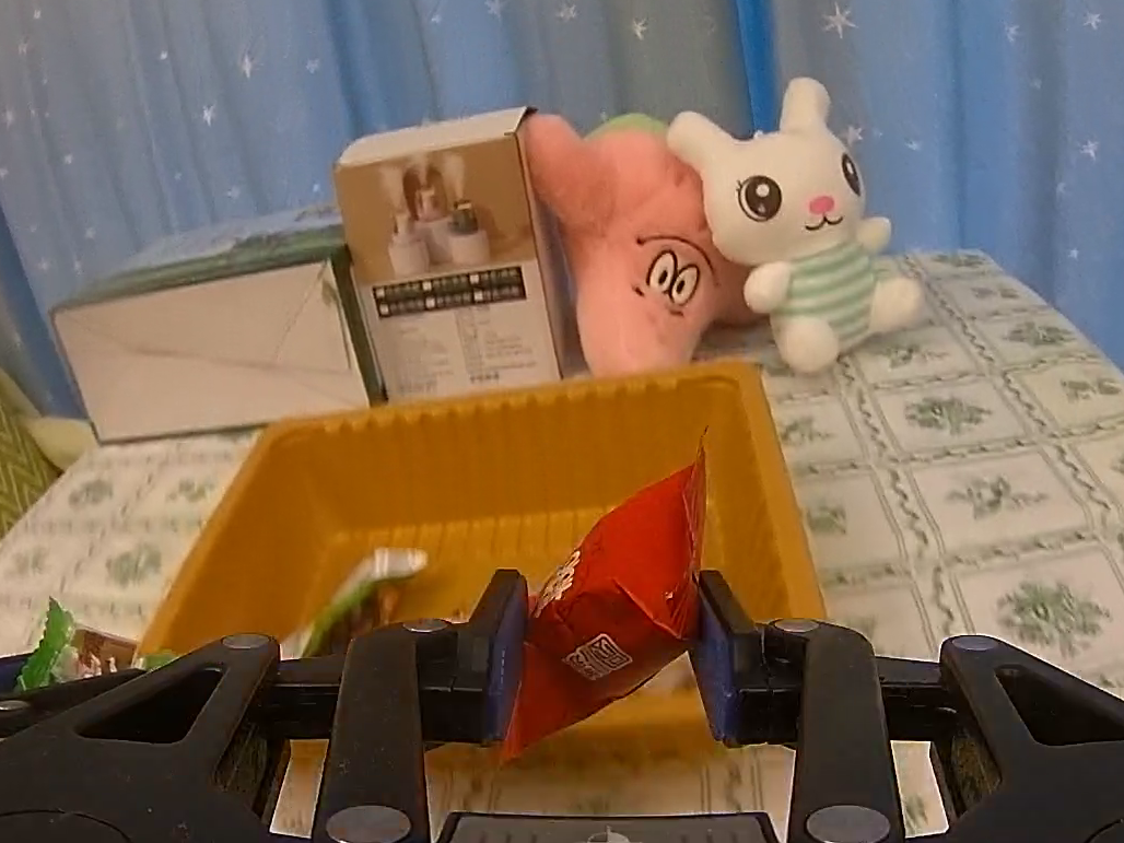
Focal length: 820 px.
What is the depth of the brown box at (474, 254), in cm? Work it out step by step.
Physical size ≈ 14.6 cm
Edge pixels: (354, 280), (553, 238)
Size in pixels = √((553 - 354)² + (280 - 238)²) = 203 px
Depth = focal length · physical size / size in pixels = 820 · 14.6 / 203 = 59.0 cm
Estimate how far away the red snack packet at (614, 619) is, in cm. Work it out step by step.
Physical size ≈ 2.4 cm
Edge pixels: (568, 559), (656, 673)
Size in pixels = √((656 - 568)² + (673 - 559)²) = 144 px
Depth = focal length · physical size / size in pixels = 820 · 2.4 / 144 = 13.7 cm
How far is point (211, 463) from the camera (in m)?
0.555
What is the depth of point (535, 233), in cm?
54.9
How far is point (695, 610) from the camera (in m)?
0.126
